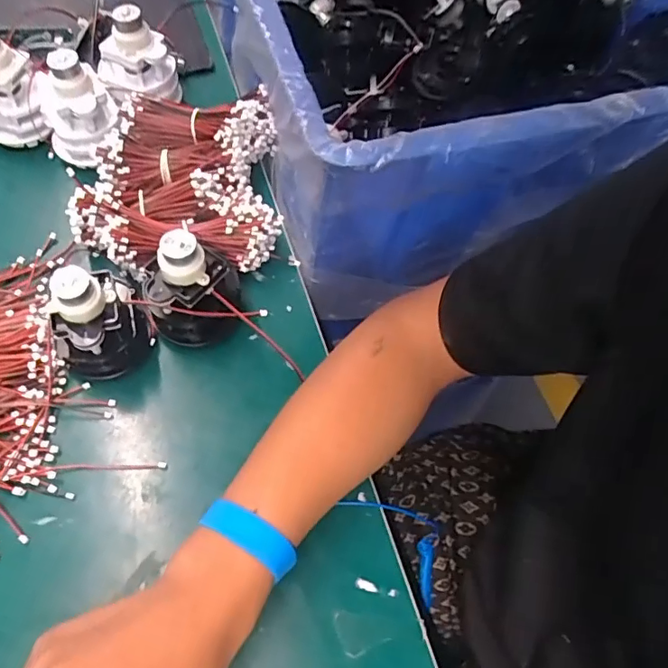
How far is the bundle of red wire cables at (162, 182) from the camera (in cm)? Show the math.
Opposite edges: (68, 216), (280, 216)
Actual span ~ 17.9 cm
Span in pixels = 280 - 68 = 212 px
Focal length ~ 510 px
Distance from the camera = focal length * actual span / span in pixels = 510 * 17.9 / 212 = 43.1 cm
